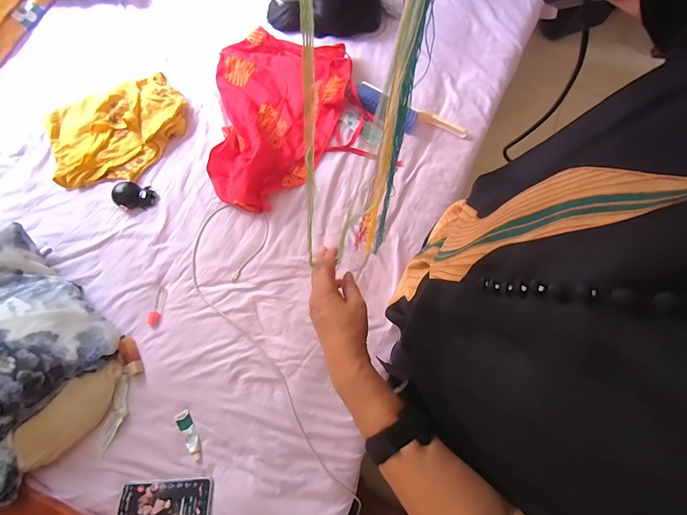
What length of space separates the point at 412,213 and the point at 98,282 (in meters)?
0.746

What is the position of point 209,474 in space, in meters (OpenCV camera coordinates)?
(-0.259, 0.418, 0.656)

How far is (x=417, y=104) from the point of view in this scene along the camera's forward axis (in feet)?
2.982

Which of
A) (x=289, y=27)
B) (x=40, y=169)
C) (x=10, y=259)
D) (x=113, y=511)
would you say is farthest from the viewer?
(x=289, y=27)

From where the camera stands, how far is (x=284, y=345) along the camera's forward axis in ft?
2.419

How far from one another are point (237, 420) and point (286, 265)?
0.336 m

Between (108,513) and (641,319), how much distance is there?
0.858 m

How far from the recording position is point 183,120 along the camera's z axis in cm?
89.1

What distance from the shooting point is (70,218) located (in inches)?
32.49

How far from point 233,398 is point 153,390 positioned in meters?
0.166

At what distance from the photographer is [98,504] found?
632 millimetres

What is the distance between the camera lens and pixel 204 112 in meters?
0.909

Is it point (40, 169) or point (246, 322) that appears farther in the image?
point (40, 169)

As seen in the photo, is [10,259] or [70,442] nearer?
[70,442]

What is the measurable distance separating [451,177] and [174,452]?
34.05 inches

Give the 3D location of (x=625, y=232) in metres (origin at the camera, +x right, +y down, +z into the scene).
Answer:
(0.145, -0.013, 0.176)

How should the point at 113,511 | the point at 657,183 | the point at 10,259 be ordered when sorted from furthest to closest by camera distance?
the point at 10,259 → the point at 113,511 → the point at 657,183

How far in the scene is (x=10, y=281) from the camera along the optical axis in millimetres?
705

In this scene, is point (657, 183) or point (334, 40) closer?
point (657, 183)

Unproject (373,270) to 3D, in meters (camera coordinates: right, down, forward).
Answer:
(0.070, 0.031, 0.795)

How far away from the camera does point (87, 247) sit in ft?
2.639

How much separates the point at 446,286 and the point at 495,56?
990 millimetres

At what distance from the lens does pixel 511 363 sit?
8.93 inches
